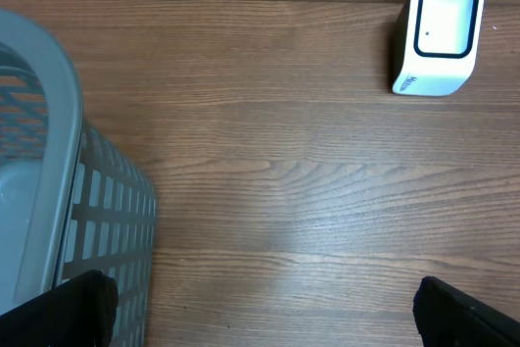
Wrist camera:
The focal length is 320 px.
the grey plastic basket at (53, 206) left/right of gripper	Left.
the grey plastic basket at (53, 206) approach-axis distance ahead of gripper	2 in.
